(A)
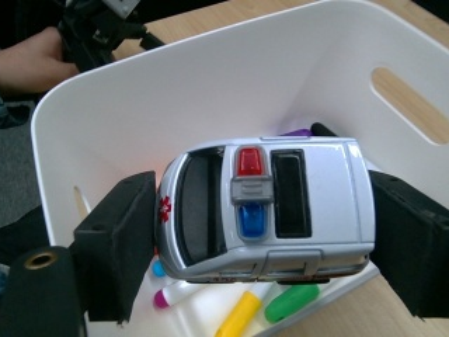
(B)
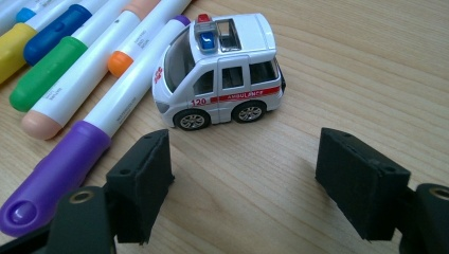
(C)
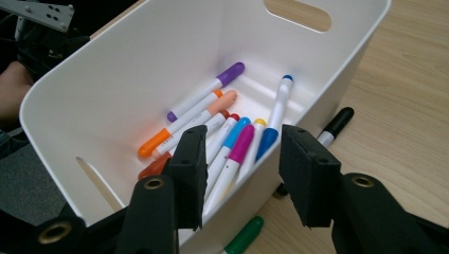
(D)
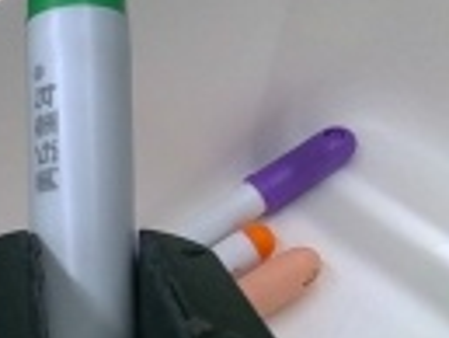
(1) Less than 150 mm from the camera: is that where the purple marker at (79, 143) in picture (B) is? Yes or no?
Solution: Yes
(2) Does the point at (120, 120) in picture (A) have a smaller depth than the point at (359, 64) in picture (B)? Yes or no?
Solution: No
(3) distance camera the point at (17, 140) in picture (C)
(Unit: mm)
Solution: 336 mm
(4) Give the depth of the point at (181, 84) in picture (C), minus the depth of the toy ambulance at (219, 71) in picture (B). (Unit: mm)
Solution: 207 mm
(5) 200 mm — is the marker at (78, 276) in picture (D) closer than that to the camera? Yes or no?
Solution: Yes
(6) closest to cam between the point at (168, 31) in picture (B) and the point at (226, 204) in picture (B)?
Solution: The point at (226, 204) in picture (B)
